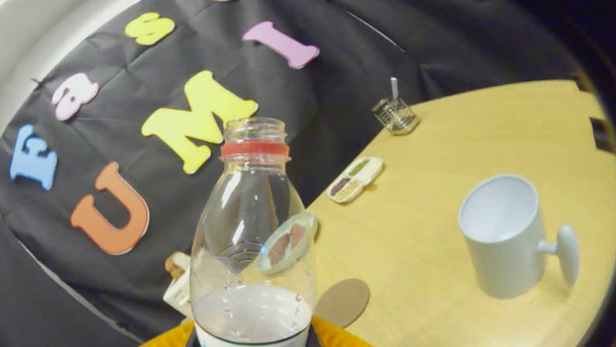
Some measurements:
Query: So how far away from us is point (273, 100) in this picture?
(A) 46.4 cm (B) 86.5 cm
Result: (B)
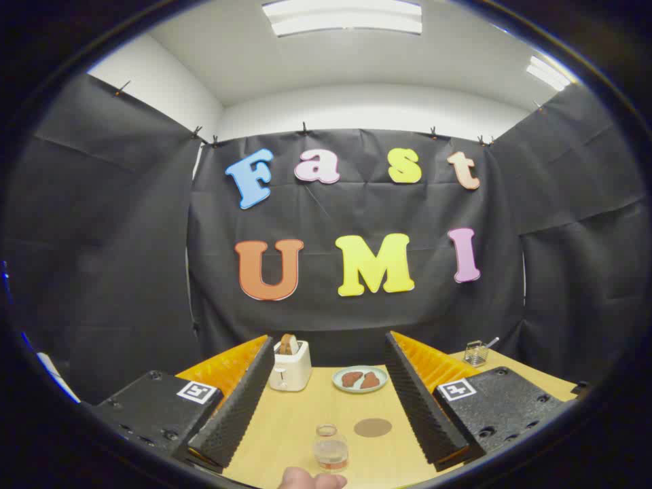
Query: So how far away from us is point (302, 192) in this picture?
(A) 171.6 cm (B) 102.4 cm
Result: (B)
